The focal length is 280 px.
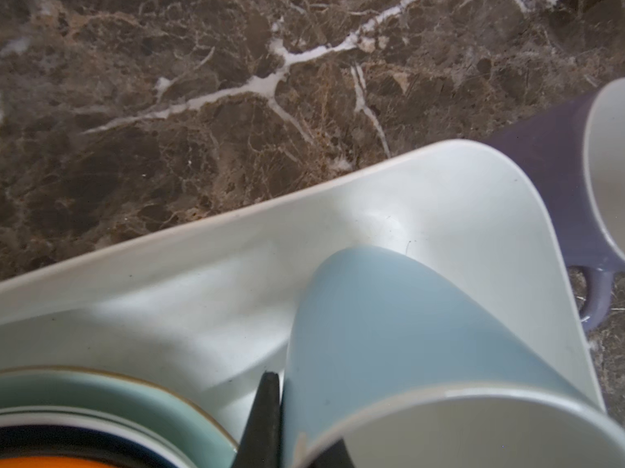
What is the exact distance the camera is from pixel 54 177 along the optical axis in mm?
125

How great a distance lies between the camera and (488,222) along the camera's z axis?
0.482 ft

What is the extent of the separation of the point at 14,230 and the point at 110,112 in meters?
0.070

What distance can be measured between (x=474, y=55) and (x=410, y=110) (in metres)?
0.082

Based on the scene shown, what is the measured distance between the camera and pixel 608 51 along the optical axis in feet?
0.990

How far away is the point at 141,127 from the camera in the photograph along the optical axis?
141mm

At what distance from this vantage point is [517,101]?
25.0 cm

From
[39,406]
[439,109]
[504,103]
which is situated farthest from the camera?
[504,103]

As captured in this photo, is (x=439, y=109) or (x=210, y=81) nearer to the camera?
(x=210, y=81)

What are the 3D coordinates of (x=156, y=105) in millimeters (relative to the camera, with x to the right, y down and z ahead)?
(-86, -66, 144)

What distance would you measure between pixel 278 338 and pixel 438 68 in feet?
0.722

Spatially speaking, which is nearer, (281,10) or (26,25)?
(26,25)

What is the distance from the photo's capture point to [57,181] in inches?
4.95

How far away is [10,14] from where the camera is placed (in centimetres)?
12.2

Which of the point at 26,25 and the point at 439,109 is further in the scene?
the point at 439,109

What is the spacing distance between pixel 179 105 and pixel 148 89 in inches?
0.69

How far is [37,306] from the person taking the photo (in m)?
0.119

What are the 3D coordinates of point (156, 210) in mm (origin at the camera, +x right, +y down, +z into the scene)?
(-84, -12, 142)

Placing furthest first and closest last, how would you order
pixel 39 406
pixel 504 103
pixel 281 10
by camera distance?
pixel 504 103 → pixel 281 10 → pixel 39 406

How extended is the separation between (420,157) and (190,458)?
0.151 metres

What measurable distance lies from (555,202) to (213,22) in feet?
0.663

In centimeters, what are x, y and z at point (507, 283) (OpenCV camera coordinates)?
(9.9, 2.4, 15.0)

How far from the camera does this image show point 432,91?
0.217m
